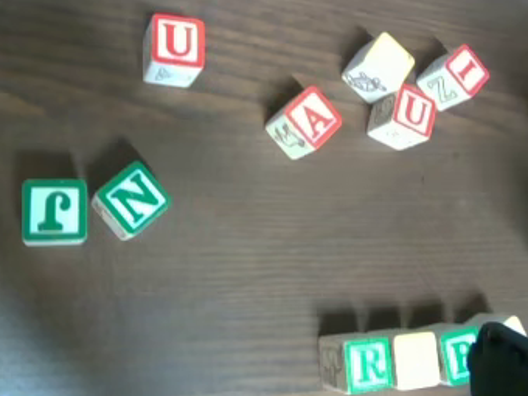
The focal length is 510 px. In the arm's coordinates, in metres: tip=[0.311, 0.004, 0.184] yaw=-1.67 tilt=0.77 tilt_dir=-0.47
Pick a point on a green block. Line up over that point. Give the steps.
Green block: pixel (53, 198)
Going straight down, the gripper lands at: (101, 319)
Error right in the picture ≈ -0.030 m
Error up in the picture ≈ 0.059 m
Picture right, in the arm's axes = (cos(yaw), sin(yaw)) = (cos(-1.67), sin(-1.67)) = (-0.099, -0.995)
Picture up, in the arm's axes = (-sin(yaw), cos(yaw)) = (0.995, -0.099)
Move = error right * picture right + error up * picture up = -0.030 * (-0.099, -0.995) + 0.059 * (0.995, -0.099) = (0.062, 0.024) m
New position = tip + move = (0.311, 0.004) + (0.062, 0.024) = (0.373, 0.028) m
Distance to move = sqrt(0.062^2 + 0.024^2) = 0.066 m
Lined up before moving (within 0.02 m)? 0.066 >= 0.02, so no
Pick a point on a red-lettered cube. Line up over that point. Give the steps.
Red-lettered cube: pixel (174, 52)
Going straight down, the gripper lands at: (101, 319)
Error right in the picture ≈ 0.028 m
Error up in the picture ≈ 0.147 m
Picture right, in the arm's axes = (cos(yaw), sin(yaw)) = (cos(-1.67), sin(-1.67)) = (-0.099, -0.995)
Picture up, in the arm's axes = (-sin(yaw), cos(yaw)) = (0.995, -0.099)
Move = error right * picture right + error up * picture up = 0.028 * (-0.099, -0.995) + 0.147 * (0.995, -0.099) = (0.143, -0.042) m
New position = tip + move = (0.311, 0.004) + (0.143, -0.042) = (0.454, -0.038) m
Distance to move = sqrt(0.143^2 + (-0.042)^2) = 0.149 m
Lined up before moving (within 0.02 m)? 0.149 >= 0.02, so no
